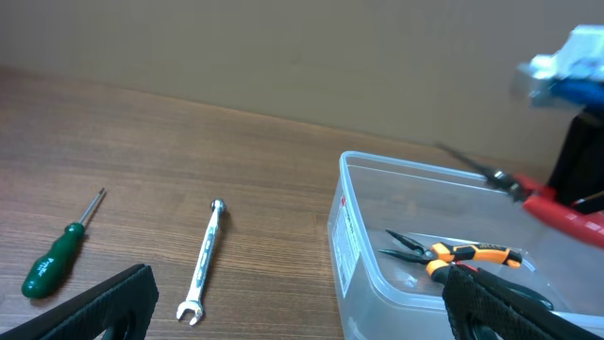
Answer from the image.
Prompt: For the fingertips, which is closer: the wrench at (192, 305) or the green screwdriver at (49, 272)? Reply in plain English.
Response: The answer is the wrench.

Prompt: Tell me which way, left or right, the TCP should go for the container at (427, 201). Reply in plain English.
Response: It's right for the container at (427, 201).

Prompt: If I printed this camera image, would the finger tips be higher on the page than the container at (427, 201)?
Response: No.

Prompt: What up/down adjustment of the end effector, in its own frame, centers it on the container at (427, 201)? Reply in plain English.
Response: Shift 124 millimetres down.

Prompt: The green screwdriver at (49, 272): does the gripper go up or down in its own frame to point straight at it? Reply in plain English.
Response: The gripper should go down.

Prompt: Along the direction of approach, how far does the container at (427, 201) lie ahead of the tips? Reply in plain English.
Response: That'd be 245 millimetres.

